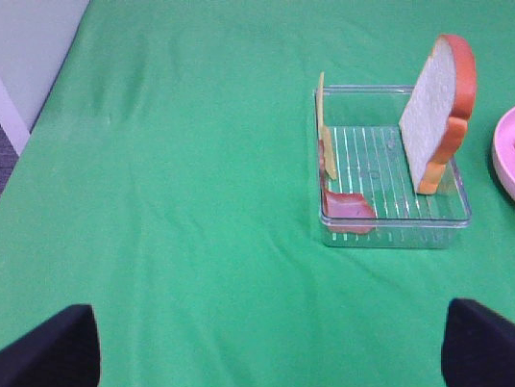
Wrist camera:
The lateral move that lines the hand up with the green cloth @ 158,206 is 4.4 inches to the left.
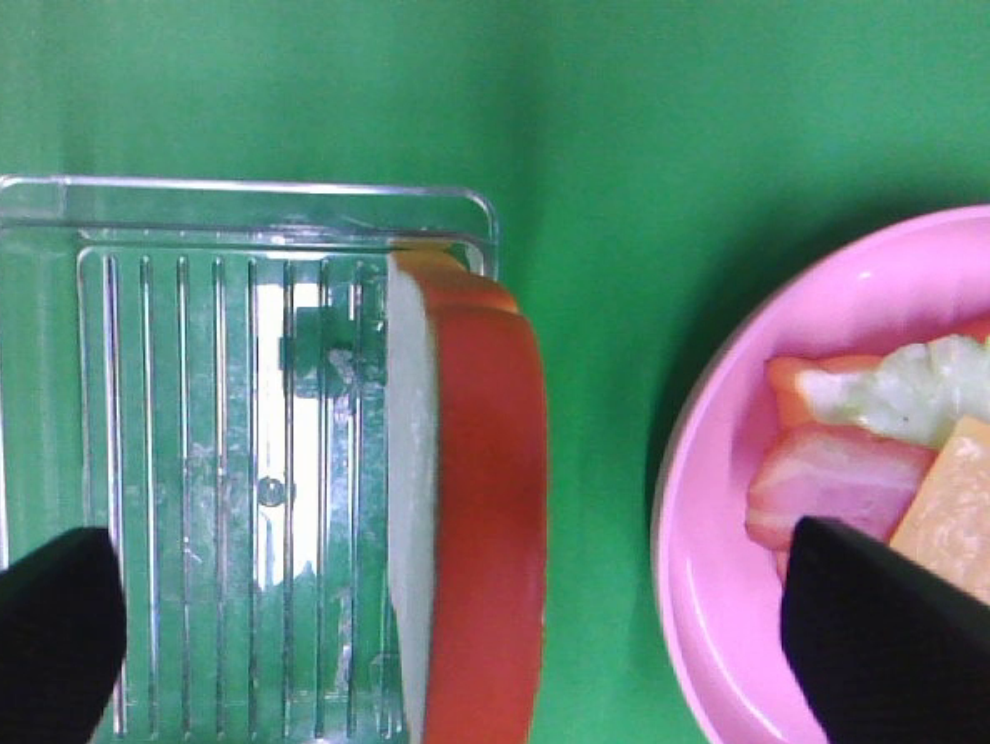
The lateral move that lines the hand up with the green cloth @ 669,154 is 2.8 inches to the right.
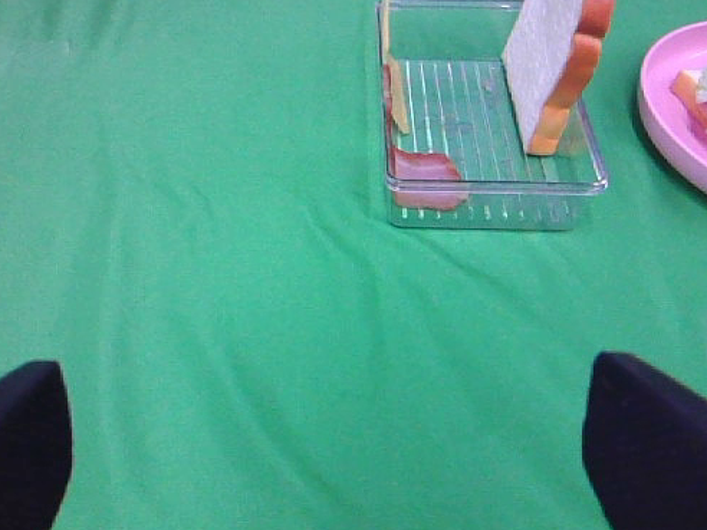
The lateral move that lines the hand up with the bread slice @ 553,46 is 6.0 inches to the right.
